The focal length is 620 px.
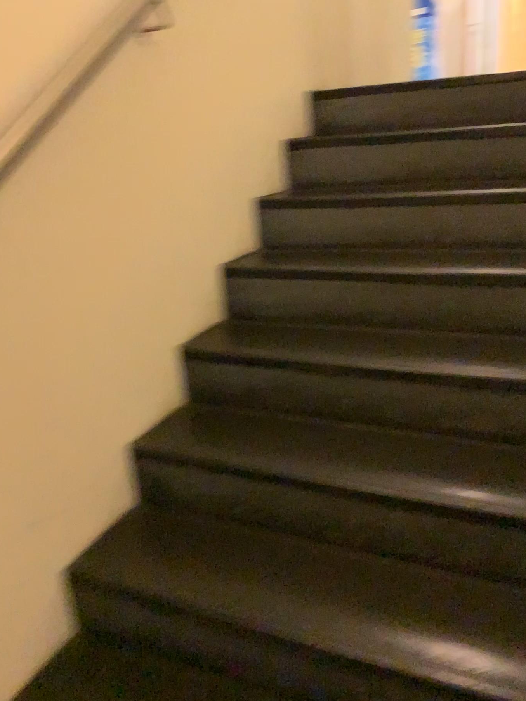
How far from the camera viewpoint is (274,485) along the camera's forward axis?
4.67 ft

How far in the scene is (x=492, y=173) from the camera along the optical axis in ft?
6.64

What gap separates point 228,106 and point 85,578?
1332 millimetres

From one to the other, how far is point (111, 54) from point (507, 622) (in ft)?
4.30

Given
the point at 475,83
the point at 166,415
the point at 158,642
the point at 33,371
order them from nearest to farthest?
the point at 33,371, the point at 158,642, the point at 166,415, the point at 475,83

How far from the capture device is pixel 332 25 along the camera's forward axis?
99.2 inches

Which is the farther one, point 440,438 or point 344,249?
point 344,249

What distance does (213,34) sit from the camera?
5.61ft

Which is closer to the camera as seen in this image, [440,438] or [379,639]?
[379,639]

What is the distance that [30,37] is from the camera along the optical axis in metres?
1.13

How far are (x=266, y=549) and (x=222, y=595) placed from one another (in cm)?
17

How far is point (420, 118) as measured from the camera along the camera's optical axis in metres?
2.27

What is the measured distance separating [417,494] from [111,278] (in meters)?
0.81

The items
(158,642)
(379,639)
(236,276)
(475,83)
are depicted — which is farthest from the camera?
(475,83)

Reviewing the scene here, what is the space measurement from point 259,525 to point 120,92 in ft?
3.39

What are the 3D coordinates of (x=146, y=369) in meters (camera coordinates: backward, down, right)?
(-1.56, 0.05, -0.29)

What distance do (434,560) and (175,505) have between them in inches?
25.0

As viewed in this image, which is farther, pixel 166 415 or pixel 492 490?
pixel 166 415

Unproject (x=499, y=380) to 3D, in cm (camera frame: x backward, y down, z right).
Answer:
(-140, 7, 53)

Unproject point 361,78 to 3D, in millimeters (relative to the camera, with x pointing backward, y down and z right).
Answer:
(-2544, -1124, 408)

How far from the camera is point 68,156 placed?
1.24m

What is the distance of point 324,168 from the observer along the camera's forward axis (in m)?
2.19

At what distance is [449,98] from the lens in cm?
222
